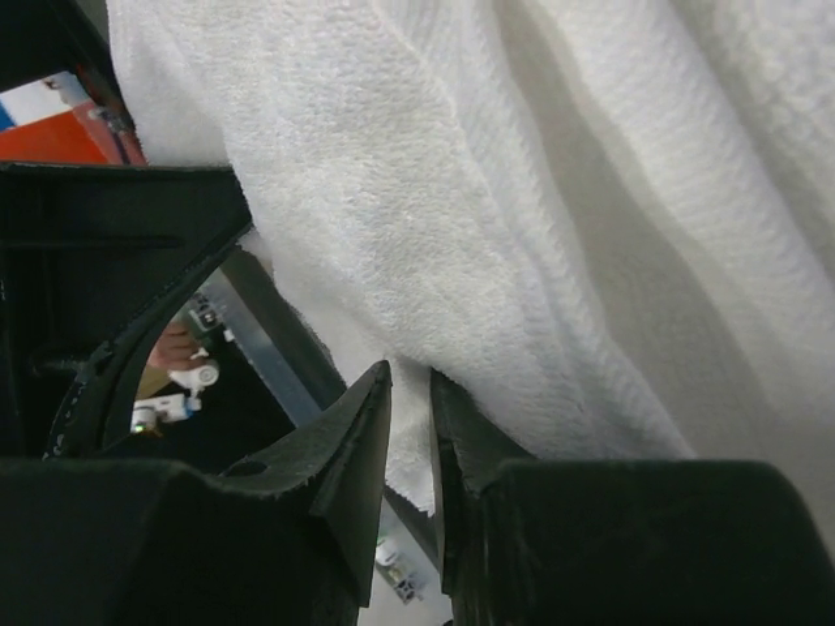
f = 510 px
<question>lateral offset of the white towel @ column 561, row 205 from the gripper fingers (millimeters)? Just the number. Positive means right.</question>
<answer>27</answer>
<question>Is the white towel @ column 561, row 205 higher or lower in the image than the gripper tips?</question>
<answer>higher</answer>
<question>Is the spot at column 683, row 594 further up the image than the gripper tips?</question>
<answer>no</answer>
